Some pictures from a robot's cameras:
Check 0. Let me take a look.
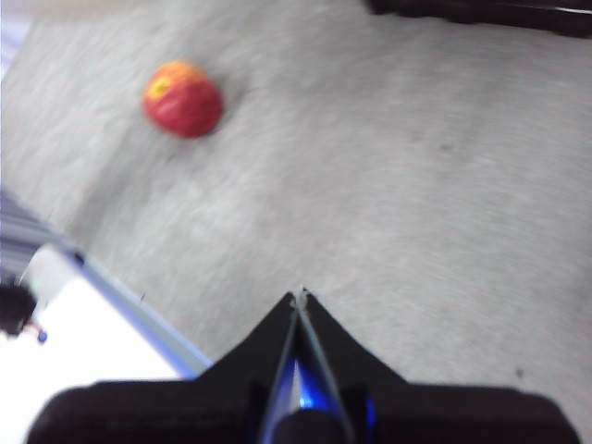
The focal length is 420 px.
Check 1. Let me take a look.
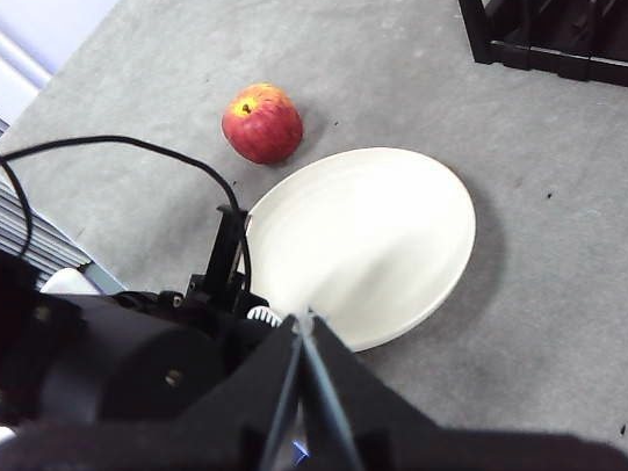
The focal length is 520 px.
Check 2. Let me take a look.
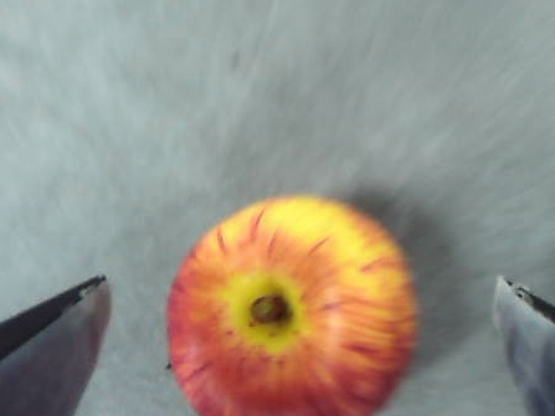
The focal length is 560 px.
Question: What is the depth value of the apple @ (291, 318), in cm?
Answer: roughly 14.5 centimeters

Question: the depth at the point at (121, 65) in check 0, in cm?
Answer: roughly 57.0 centimeters

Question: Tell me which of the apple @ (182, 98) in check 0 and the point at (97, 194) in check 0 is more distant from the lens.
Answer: the point at (97, 194) in check 0

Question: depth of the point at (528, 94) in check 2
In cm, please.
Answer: roughly 19.8 centimeters

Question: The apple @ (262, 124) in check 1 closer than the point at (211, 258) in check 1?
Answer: nope

